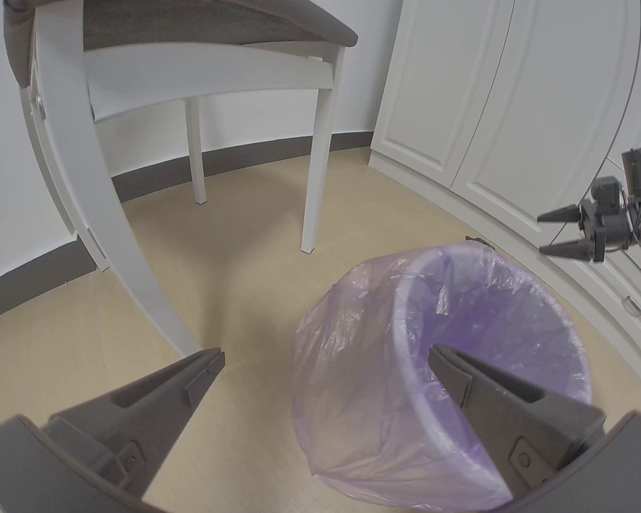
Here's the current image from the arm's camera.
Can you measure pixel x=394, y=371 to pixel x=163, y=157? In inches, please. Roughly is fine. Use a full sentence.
Measured point to point, pixel x=394, y=371 and pixel x=163, y=157 are 32 inches apart.

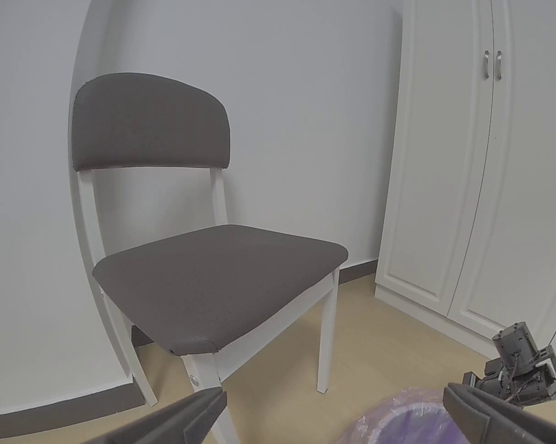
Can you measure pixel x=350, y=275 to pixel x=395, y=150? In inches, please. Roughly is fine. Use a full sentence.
Measured point to point, pixel x=350, y=275 and pixel x=395, y=150 are 28 inches apart.

